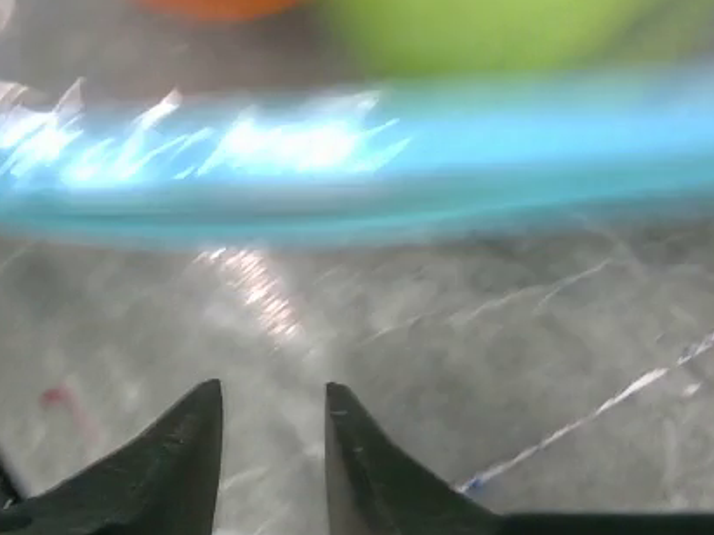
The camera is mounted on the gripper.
**From this vantage point, how far off is the point at (294,275) (cm)?**
20.6

**Is the point at (176,350) more distant from the camera than 10 centimetres? True or false?**
True.

**what depth is the point at (528,370) at
Use cm.**
19.6

**i need the depth for the point at (153,257)
Use cm.**
21.2

**Compare the point at (421,19) with the point at (224,92): which one is closer to the camera?**
point at (421,19)

**What's the camera depth reading for the point at (252,26) (cm)?**
20.8

